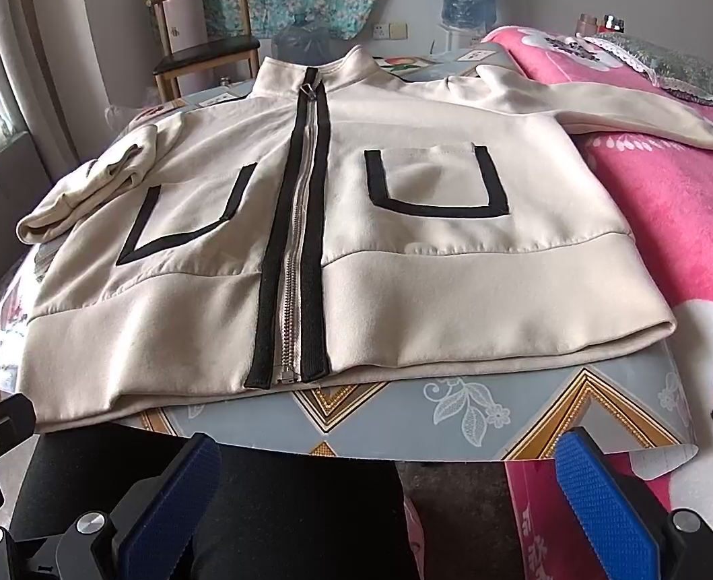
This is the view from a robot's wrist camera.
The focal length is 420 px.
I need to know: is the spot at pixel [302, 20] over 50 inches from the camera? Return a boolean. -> true
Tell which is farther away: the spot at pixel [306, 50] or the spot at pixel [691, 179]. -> the spot at pixel [306, 50]
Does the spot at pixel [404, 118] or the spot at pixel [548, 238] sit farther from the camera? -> the spot at pixel [404, 118]
